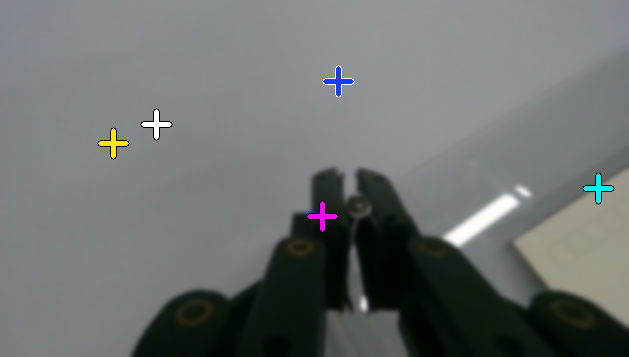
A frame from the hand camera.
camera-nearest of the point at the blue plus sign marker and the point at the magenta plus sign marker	The point at the magenta plus sign marker
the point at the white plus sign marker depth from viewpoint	0.149 m
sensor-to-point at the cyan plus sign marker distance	0.160 m
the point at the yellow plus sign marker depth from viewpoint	0.144 m
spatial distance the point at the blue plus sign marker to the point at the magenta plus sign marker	0.103 m
